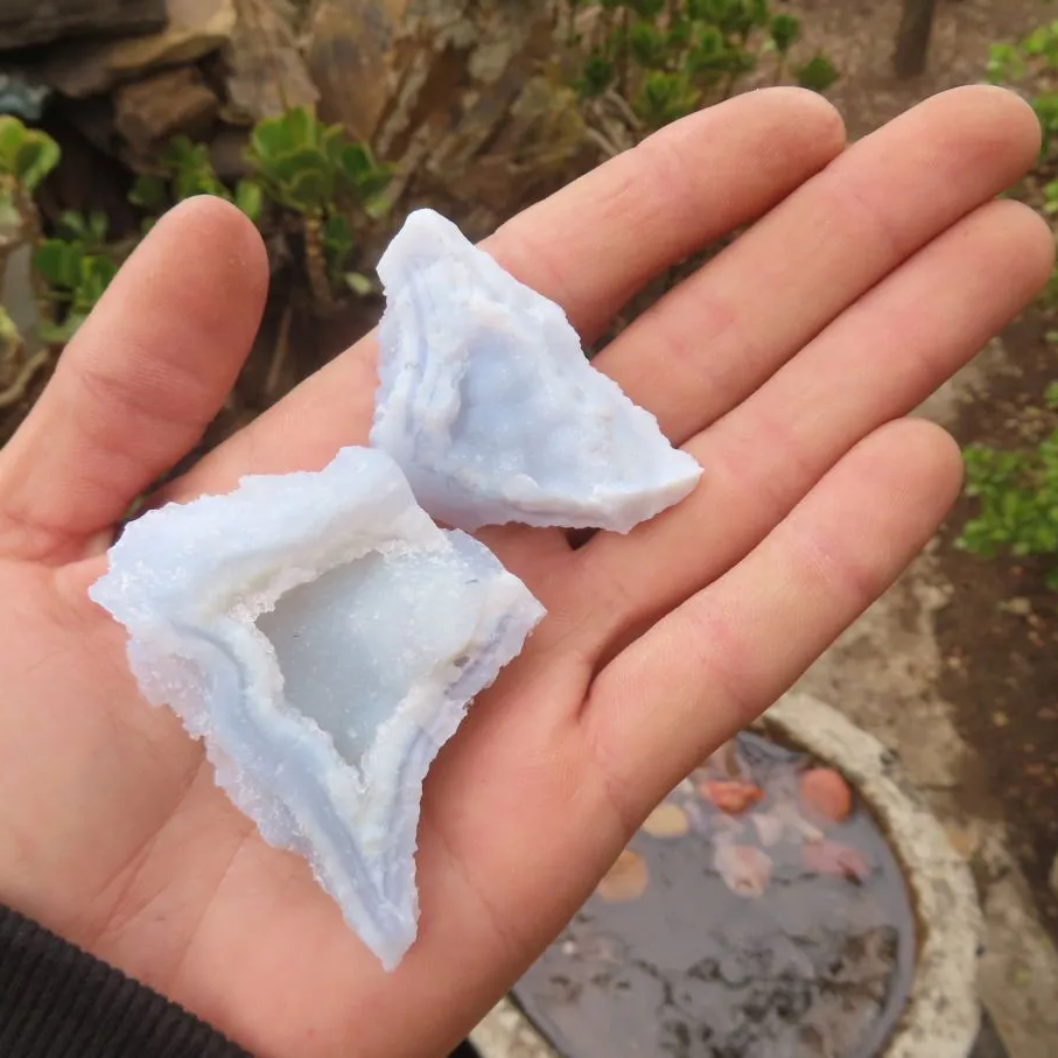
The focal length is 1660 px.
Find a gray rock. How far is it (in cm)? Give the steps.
Pixel: (165, 109)
Opposite edges: (114, 125), (214, 92)
Size in pixels = sqrt((214 - 114)**2 + (125 - 92)**2) = 105 px
True size ~ 7.0 cm
Depth = focal length * true size / size in pixels = 1660 * 7.0 / 105 = 110.7 cm
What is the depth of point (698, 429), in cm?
80.9
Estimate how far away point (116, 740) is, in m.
0.682
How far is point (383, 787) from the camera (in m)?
0.672
